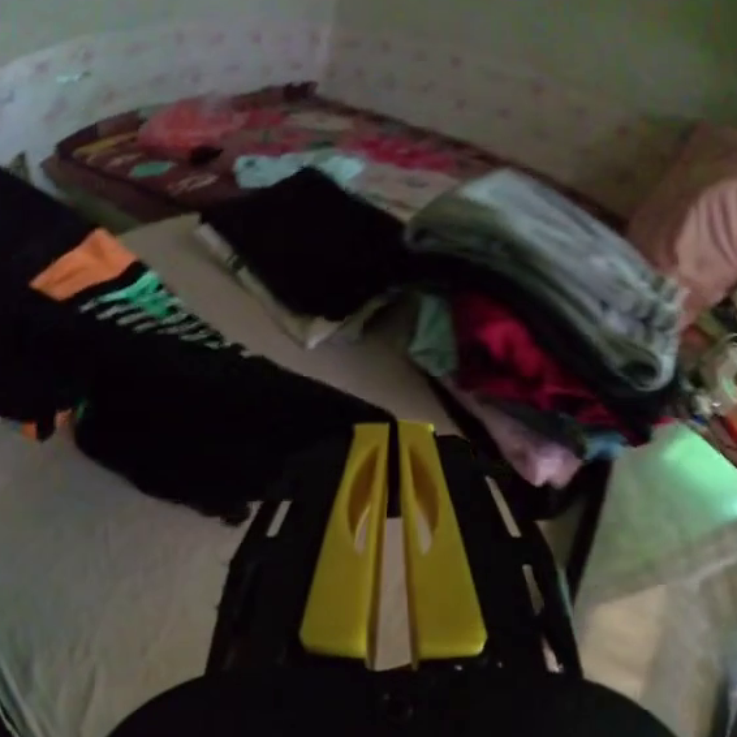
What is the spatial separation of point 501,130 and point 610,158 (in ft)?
2.252

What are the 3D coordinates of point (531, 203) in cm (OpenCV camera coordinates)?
(22.8, -24.4, 47.4)

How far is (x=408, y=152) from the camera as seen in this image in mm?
1739

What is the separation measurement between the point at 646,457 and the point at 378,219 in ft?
2.188

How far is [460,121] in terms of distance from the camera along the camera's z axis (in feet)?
6.913

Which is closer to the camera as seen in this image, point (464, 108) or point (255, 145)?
point (255, 145)

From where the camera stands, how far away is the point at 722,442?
0.722 m

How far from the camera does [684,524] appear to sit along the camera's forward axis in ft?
1.428

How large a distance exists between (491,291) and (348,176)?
1085 millimetres

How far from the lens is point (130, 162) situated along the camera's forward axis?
1.279 meters

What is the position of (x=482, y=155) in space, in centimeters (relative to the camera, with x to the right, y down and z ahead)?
(66.7, -133.0, 201.7)

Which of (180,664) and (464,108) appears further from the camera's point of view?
(464,108)

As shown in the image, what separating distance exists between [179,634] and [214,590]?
67 mm

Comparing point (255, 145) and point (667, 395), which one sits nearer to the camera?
point (667, 395)

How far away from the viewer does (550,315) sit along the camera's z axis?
0.391 m

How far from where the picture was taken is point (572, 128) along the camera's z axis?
1773mm

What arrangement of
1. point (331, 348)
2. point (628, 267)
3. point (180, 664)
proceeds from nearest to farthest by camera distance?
1. point (180, 664)
2. point (628, 267)
3. point (331, 348)

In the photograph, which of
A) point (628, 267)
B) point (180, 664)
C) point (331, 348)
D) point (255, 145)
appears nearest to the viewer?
point (180, 664)

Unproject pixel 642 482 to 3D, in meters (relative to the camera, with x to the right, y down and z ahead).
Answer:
(0.455, 0.172, 0.479)

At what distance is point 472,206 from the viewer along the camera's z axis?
0.443 m

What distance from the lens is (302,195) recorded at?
0.724 meters

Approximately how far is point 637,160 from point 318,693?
2615 millimetres

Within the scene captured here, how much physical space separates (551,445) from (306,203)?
634 millimetres
